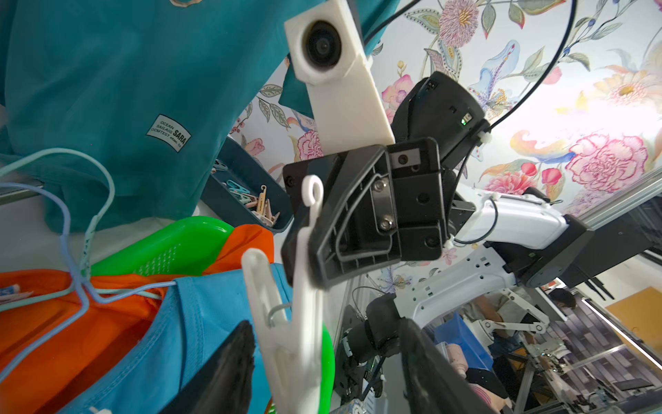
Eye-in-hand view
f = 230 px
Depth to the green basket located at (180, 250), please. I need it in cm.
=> 27.1
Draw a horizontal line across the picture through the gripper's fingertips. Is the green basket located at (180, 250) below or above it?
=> above
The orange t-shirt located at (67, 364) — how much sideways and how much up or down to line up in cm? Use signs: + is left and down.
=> (18.0, 7.8)
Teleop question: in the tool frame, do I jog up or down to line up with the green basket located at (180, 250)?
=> down
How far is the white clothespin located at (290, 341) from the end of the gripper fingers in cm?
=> 3.1
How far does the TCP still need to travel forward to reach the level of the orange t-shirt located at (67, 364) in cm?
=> 3.3
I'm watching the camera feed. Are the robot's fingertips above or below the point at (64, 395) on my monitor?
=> above
